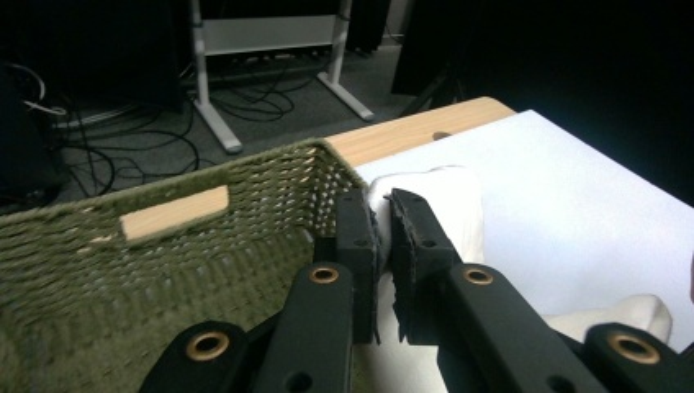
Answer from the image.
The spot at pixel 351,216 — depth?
9.4 cm
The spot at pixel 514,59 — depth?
152.6 cm
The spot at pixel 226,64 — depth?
198.6 cm
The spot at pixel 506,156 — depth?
59.2 cm
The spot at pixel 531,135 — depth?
66.1 cm
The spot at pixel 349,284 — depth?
6.8 cm
